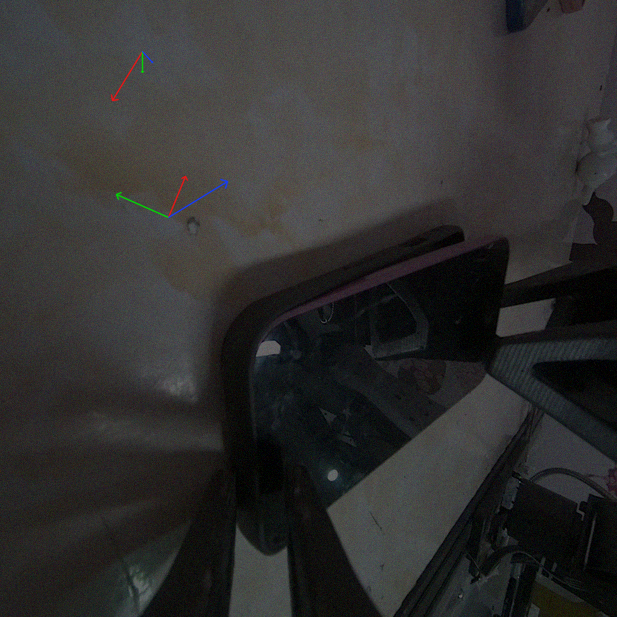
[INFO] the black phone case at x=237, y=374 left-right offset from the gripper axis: 4 millimetres to the left
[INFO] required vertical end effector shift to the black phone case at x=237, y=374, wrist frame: 34 millimetres up
